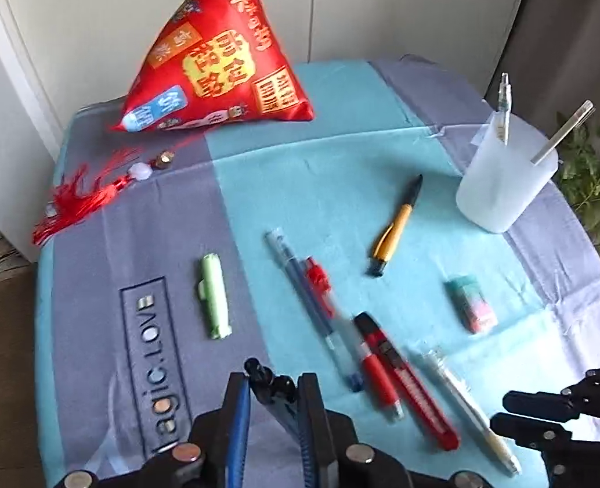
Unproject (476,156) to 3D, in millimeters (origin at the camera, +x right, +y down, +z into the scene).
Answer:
(162, -84, 293)

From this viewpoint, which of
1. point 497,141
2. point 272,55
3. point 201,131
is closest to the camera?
point 497,141

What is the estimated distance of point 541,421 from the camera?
168 mm

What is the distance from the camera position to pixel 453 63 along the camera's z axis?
763mm

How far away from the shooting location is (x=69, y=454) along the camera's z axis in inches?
7.02

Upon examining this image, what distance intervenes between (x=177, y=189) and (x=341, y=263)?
165 millimetres

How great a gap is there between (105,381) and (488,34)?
1016mm

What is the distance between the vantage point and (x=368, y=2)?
23.09 inches

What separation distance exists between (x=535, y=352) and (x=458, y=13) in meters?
0.76

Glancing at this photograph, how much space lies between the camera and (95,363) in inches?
8.69

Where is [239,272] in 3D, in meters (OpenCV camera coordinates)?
(-0.047, 0.022, 0.276)

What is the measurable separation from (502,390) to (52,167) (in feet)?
2.60

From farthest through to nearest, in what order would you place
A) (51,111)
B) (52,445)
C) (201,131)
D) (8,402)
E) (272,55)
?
(8,402) → (51,111) → (201,131) → (272,55) → (52,445)

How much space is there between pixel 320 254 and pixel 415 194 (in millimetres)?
117

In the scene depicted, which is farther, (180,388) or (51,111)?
(51,111)

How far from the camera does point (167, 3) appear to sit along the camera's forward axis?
0.48m

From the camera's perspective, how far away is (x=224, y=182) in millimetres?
326

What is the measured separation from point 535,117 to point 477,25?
0.29 metres

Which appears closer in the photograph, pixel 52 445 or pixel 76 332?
pixel 52 445

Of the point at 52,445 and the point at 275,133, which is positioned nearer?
the point at 52,445

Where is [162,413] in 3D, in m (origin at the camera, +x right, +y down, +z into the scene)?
(-0.092, 0.112, 0.207)

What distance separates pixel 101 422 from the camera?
197 mm

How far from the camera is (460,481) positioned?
6.2cm
